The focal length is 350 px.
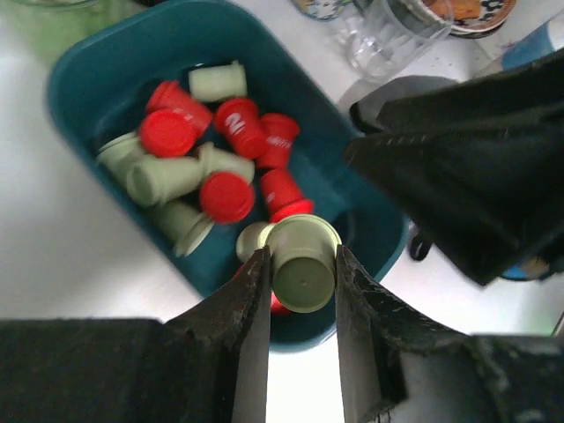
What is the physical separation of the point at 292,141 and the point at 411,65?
7.99 inches

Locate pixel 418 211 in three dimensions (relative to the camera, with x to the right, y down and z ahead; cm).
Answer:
(5.8, -0.1, 14.7)

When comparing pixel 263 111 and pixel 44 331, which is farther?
pixel 263 111

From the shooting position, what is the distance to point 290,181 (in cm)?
27.7

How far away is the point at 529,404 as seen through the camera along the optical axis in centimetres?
3.5

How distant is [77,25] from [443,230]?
23.7 centimetres

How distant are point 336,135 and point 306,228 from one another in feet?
0.480

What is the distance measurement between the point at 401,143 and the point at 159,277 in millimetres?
194

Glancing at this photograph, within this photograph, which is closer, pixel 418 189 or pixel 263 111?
pixel 418 189

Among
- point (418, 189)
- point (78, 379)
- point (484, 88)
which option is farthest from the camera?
point (484, 88)

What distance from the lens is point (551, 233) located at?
0.365 feet

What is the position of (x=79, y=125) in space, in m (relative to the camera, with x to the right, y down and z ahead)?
(-0.142, -0.061, 0.238)

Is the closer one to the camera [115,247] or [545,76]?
[545,76]

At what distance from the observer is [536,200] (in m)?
0.122

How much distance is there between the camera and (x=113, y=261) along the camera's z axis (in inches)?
9.67

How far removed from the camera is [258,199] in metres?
0.288

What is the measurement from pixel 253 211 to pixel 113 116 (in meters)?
0.132

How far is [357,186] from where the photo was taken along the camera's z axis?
0.293 metres

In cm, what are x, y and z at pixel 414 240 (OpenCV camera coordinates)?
(12.4, 2.5, 32.4)

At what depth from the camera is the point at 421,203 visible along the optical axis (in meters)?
0.146

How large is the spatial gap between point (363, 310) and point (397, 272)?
24.0 cm

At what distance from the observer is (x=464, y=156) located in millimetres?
127

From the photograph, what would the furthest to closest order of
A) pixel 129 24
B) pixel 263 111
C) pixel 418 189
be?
pixel 263 111 > pixel 129 24 > pixel 418 189
